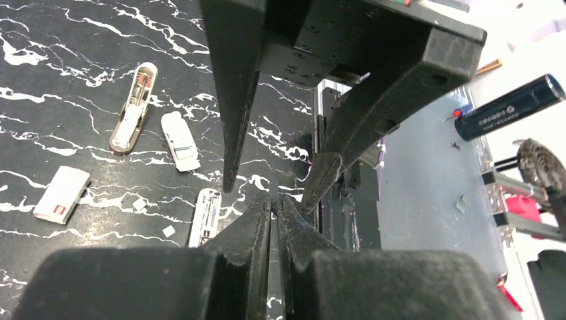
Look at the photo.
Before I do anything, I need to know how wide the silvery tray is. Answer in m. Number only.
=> 0.026
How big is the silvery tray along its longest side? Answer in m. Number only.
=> 0.114
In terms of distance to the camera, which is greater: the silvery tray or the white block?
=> silvery tray
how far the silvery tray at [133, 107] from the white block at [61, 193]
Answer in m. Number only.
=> 0.127
